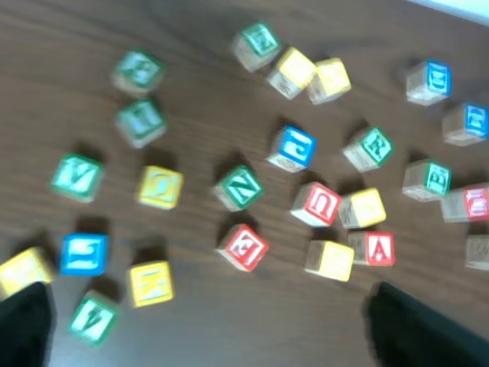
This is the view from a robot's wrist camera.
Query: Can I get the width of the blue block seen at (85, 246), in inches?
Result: 1.3 in
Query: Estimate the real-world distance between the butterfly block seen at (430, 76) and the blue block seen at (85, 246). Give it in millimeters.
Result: 385 mm
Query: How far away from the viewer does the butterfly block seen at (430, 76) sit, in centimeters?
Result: 38.3 cm
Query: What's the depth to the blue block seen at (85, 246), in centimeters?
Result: 28.1 cm
